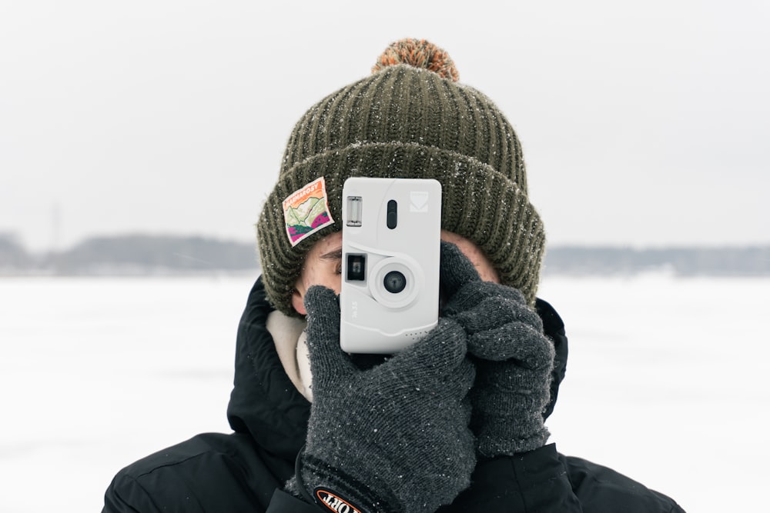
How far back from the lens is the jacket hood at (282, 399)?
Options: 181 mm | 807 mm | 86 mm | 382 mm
807 mm
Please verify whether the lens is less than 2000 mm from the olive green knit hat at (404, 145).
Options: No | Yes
Yes
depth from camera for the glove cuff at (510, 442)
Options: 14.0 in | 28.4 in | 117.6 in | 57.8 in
28.4 in
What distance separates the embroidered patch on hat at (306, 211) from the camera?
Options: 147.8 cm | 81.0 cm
81.0 cm
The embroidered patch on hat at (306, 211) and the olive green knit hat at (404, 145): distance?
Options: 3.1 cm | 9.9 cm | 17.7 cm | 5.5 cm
9.9 cm
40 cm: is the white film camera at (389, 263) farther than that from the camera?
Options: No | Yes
Yes
